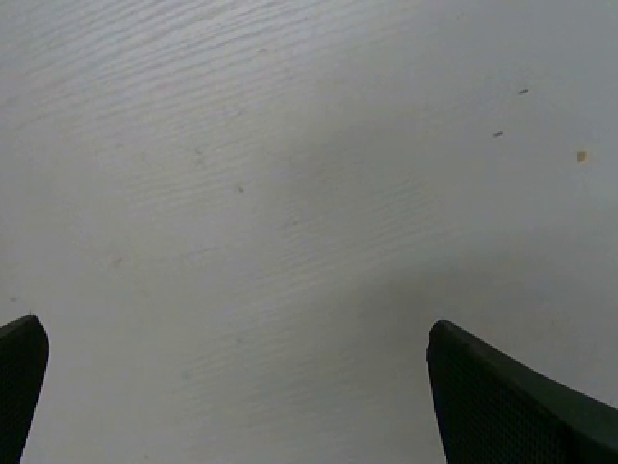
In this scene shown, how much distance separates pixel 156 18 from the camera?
0.312 m

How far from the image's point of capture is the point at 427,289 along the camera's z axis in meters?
0.328

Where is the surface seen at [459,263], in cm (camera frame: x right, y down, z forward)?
(7.4, 1.6, 32.5)

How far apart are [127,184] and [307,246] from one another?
98 mm

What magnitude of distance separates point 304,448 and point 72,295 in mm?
151

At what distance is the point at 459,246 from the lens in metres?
0.323

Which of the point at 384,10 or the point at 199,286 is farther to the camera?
the point at 199,286

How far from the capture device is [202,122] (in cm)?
31.9

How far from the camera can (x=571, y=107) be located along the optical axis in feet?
1.014

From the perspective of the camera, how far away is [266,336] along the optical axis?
337 mm

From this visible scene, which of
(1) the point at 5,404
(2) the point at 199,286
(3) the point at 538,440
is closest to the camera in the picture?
(3) the point at 538,440

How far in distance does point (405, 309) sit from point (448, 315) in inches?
0.85

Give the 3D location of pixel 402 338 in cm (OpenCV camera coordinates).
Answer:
(4.8, 5.5, 33.3)

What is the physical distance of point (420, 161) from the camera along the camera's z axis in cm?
31.7

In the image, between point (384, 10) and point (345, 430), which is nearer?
point (384, 10)

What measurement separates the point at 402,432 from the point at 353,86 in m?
0.181

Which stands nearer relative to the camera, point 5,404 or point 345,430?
point 5,404

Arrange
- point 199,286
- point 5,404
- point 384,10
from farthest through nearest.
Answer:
point 199,286 → point 384,10 → point 5,404

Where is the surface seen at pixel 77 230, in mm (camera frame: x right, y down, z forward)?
(-123, -1, 333)

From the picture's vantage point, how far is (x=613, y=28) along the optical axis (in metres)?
0.302

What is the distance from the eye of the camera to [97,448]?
0.356 m

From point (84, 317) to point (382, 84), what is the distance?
0.651ft

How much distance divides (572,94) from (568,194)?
0.046m
